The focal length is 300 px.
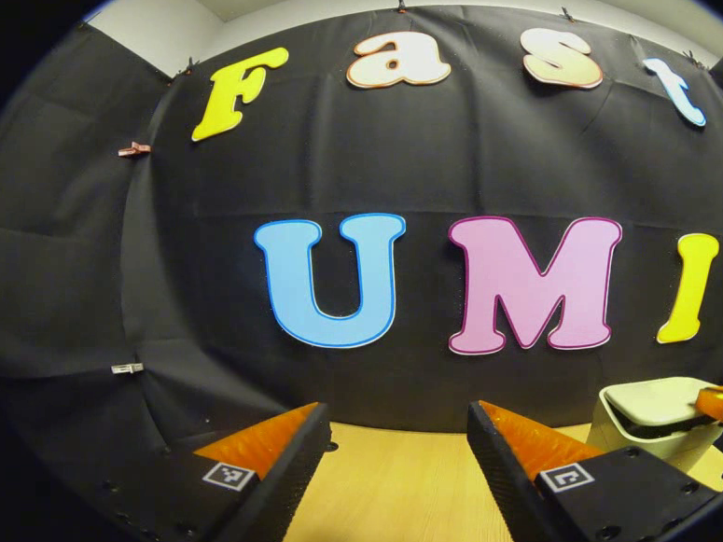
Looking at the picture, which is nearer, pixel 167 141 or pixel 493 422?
pixel 493 422

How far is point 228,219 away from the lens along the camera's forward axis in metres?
0.661

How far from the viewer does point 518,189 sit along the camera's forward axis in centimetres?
49.1

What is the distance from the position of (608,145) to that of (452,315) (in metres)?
0.546

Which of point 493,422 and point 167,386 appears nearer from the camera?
point 493,422

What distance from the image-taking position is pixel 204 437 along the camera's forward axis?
677mm

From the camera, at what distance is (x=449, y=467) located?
1.676ft

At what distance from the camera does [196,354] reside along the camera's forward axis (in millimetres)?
713

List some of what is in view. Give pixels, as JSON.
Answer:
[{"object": "garbage bin", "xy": [650, 429]}]

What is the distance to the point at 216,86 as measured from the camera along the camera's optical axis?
0.698m

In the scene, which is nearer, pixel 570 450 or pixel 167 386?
pixel 570 450

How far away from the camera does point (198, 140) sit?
0.700 m

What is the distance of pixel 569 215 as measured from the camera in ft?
1.531

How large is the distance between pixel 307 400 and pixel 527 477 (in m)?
0.720

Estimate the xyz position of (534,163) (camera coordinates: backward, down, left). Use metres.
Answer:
(-0.475, -0.240, -0.329)

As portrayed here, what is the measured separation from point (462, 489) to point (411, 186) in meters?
0.712

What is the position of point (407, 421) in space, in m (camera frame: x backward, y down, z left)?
(-0.628, 0.410, -0.101)

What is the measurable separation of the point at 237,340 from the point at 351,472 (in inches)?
17.51
